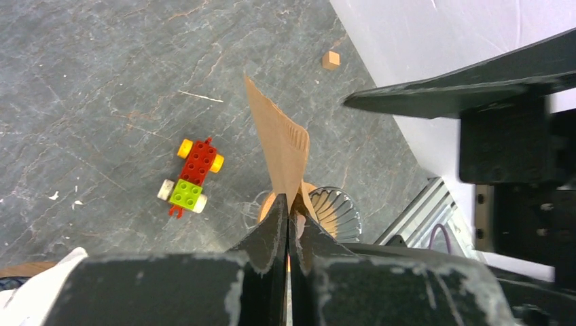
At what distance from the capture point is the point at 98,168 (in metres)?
0.376

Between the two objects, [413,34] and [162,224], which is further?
[413,34]

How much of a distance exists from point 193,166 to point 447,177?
592 mm

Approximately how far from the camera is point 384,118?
0.653 m

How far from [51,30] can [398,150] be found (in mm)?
633

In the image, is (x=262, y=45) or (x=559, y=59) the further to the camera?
(x=262, y=45)

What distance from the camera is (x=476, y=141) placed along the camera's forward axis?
0.547ft

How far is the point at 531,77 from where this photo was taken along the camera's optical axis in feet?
0.383

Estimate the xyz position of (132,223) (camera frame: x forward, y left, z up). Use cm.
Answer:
(38.4, 21.0, -7.8)

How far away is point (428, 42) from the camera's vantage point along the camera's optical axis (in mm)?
572

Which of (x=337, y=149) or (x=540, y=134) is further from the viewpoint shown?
(x=337, y=149)

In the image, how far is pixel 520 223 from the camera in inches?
6.02

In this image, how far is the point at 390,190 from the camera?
2.047 ft

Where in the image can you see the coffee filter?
[282, 146]

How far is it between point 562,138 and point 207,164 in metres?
0.371

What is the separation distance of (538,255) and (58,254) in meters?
0.447

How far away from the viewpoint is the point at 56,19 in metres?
0.383

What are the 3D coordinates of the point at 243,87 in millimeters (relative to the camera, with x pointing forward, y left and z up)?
(498, 83, 130)
